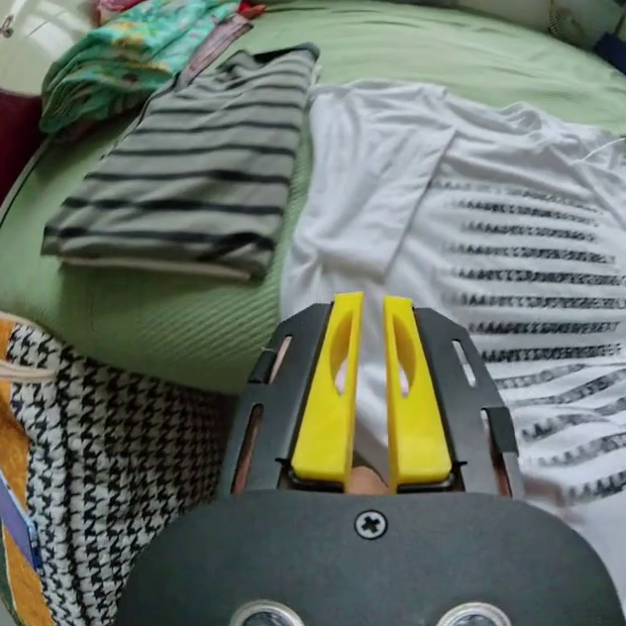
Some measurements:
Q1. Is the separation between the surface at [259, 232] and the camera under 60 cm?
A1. Yes.

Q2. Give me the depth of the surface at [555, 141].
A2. Approximately 26.8 cm.

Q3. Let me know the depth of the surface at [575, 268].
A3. Approximately 22.2 cm.

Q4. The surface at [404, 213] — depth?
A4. Approximately 27.7 cm.

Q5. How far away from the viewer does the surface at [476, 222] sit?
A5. Approximately 26.7 cm.

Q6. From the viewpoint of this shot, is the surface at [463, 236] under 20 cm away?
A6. No.

